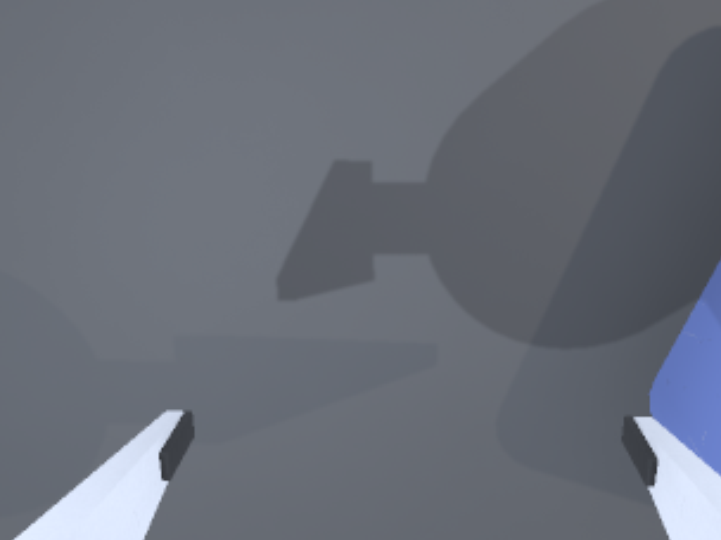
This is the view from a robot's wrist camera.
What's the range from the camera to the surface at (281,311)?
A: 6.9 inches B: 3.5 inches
A: 6.9 inches

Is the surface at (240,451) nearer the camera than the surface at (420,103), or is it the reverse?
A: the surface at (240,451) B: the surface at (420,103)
B: the surface at (420,103)

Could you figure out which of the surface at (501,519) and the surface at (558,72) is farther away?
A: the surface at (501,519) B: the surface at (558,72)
A: the surface at (501,519)

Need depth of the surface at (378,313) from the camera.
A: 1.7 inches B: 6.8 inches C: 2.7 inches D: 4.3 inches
B: 6.8 inches

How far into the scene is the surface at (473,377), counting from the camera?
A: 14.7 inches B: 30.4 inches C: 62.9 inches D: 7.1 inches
D: 7.1 inches

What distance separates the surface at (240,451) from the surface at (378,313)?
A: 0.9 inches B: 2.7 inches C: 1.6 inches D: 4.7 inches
B: 2.7 inches

